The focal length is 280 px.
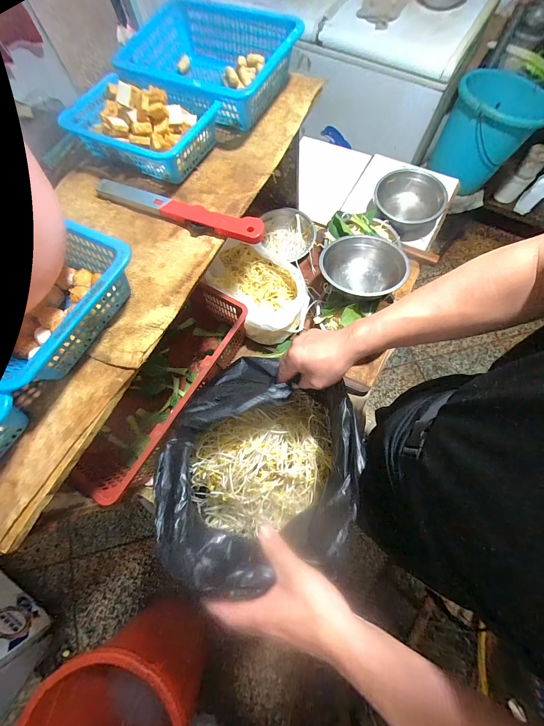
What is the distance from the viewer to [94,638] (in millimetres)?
1124

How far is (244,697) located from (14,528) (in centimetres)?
135.7

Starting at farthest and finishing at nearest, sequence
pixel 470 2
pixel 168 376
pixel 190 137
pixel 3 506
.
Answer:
1. pixel 470 2
2. pixel 168 376
3. pixel 190 137
4. pixel 3 506

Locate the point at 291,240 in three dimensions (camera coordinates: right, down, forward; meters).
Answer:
(0.057, -0.362, 0.822)

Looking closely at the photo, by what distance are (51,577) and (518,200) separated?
2.84m

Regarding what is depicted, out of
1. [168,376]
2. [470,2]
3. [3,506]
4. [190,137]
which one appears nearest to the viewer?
[3,506]

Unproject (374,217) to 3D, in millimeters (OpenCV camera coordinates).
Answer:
(264, -374, 716)

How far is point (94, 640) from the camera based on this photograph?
111.7 centimetres

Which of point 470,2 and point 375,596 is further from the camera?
point 470,2

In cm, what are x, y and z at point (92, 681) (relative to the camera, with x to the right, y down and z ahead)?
(-60.4, 107.2, 93.6)

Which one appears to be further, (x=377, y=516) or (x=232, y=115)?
(x=232, y=115)

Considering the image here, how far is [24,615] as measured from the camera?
1.05 m

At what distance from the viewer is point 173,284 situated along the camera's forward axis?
1.250 feet

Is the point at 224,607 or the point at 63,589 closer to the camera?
the point at 224,607

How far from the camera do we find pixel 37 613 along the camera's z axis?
1.09 m

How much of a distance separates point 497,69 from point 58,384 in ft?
6.39

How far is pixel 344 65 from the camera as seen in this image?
111.5 centimetres

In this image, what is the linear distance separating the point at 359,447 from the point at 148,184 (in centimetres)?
54.8

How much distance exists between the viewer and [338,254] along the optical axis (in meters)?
0.67

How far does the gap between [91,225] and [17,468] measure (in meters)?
0.35

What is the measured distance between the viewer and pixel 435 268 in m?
0.74

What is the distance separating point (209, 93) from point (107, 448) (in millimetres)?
712

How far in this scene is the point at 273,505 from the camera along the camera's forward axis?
541mm
